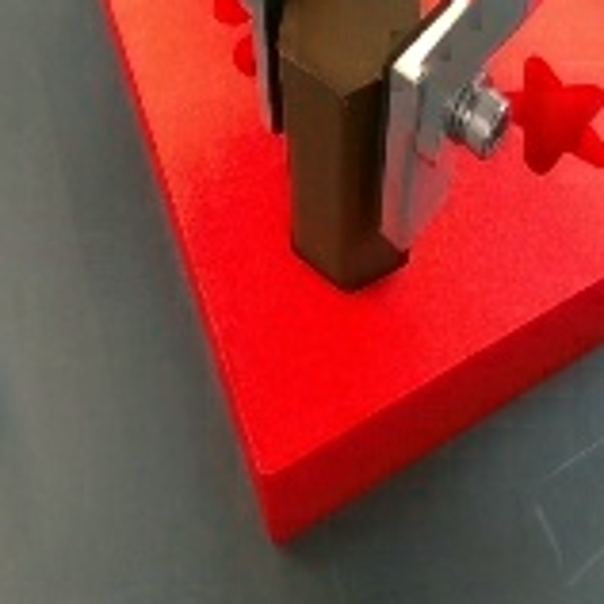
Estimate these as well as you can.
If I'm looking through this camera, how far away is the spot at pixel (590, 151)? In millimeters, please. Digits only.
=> 174
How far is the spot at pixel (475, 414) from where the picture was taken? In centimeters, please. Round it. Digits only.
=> 18
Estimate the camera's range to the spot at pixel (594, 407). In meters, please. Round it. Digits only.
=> 0.19
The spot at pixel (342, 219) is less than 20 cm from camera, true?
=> yes
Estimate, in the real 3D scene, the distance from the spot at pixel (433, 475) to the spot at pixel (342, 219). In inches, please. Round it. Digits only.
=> 3
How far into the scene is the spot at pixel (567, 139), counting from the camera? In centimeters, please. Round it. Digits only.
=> 18
